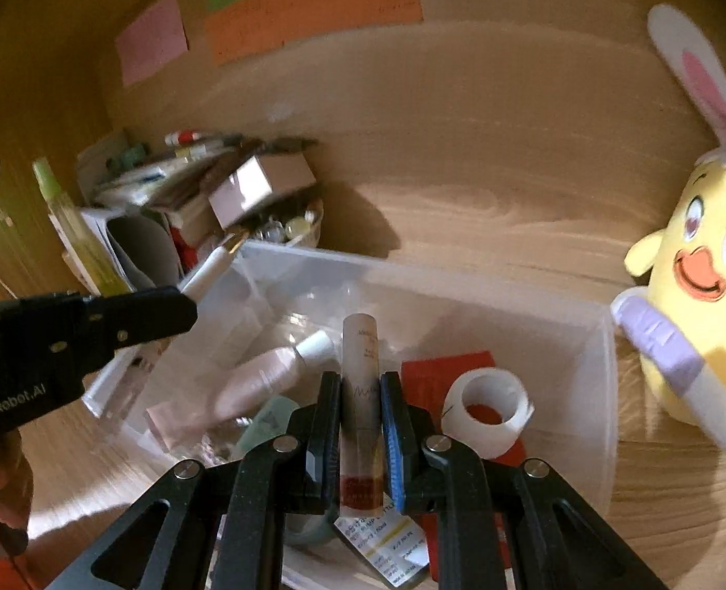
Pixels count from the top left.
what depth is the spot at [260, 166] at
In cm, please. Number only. 22.9
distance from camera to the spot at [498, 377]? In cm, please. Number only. 13.3
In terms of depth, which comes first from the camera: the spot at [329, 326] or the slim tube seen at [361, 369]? slim tube seen at [361, 369]
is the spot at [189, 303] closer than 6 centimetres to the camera No.
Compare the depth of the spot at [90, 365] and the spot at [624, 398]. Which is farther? spot at [624, 398]
